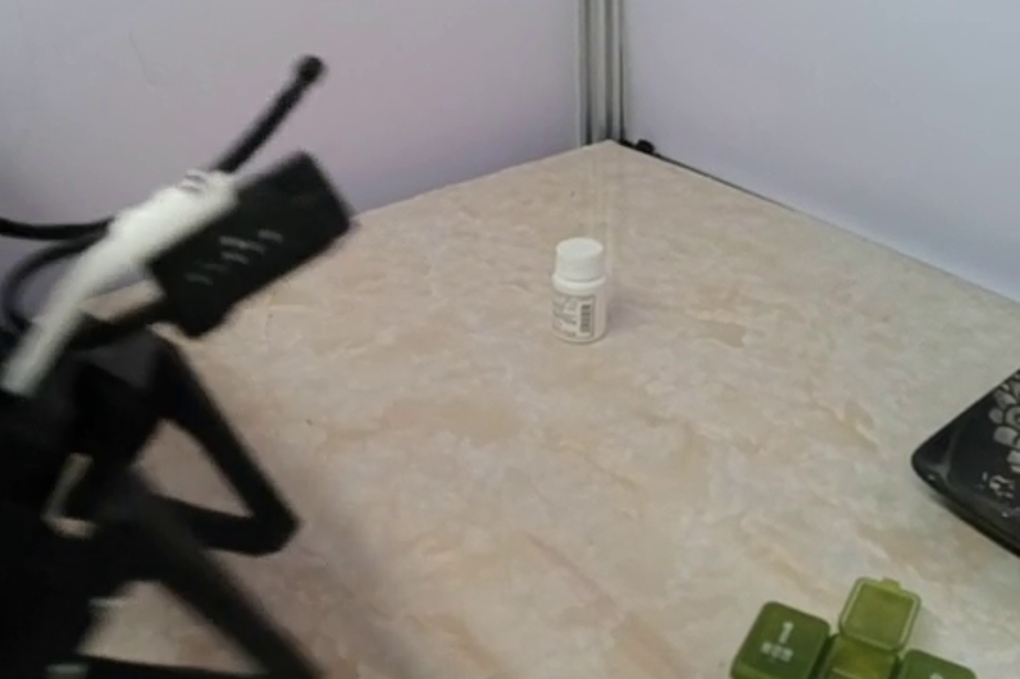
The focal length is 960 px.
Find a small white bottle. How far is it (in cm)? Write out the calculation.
Location: (577, 310)
Endpoints: (579, 238), (579, 342)
Size in pixels = 342 - 238 = 104 px
True size ~ 6.5 cm
Depth = focal length * true size / size in pixels = 960 * 6.5 / 104 = 60.0 cm
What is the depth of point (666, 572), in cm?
42.1
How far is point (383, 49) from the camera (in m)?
0.811
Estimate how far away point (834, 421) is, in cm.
50.4
